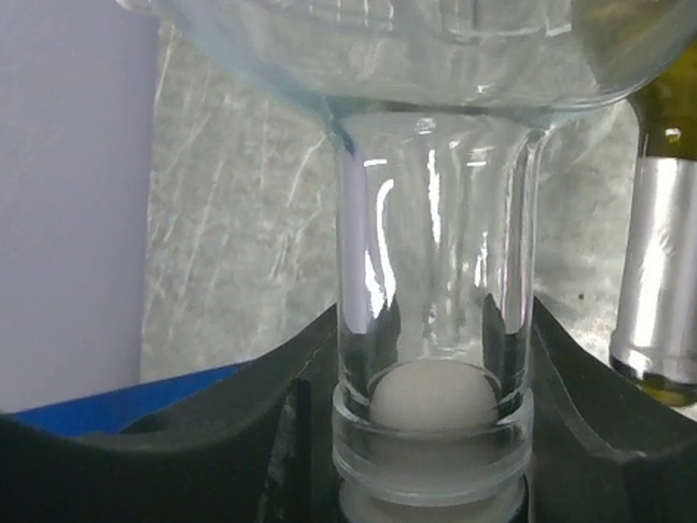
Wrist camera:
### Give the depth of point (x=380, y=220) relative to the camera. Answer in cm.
about 9.2 cm

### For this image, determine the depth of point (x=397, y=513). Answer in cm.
about 8.7 cm

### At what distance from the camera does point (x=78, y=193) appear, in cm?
about 61.1 cm

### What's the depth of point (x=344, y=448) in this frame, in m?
about 0.092 m

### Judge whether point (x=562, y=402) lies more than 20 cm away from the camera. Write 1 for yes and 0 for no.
0

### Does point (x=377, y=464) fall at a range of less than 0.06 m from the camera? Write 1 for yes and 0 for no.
0

